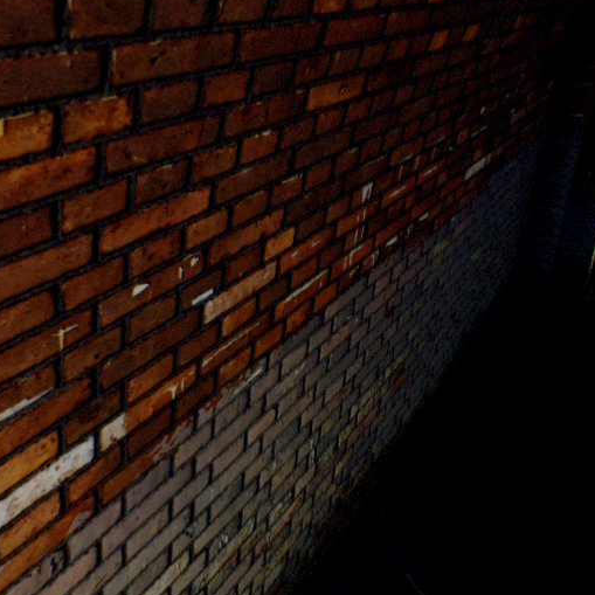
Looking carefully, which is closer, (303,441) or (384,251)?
(303,441)

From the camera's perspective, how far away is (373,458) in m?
2.27

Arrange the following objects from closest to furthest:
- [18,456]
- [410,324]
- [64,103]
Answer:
1. [64,103]
2. [18,456]
3. [410,324]

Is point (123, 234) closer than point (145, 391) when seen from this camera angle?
Yes

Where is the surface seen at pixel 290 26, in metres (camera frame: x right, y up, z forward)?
(-0.02, 0.75, 1.10)

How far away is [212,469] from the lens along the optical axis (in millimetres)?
1370

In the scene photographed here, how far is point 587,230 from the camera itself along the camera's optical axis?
721 centimetres

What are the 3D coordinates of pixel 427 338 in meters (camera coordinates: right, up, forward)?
(0.89, -0.29, 2.52)

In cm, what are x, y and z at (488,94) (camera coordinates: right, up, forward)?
(119, 125, 236)

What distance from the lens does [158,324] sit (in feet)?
3.63

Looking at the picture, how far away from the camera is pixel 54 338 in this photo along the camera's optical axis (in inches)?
36.0

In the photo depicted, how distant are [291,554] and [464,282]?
2167mm

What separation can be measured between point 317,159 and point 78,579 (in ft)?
5.10

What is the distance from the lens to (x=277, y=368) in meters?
1.52

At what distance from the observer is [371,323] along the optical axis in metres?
1.97

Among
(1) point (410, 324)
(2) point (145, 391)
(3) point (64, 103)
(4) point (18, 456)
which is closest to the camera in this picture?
(3) point (64, 103)

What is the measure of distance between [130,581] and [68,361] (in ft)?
2.70

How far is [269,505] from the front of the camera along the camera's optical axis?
5.39 ft

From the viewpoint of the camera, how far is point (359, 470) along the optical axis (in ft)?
7.12

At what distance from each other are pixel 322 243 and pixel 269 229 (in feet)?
1.00

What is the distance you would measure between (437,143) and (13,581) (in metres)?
2.44

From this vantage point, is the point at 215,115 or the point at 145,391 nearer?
the point at 215,115

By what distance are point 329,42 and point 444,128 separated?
110cm
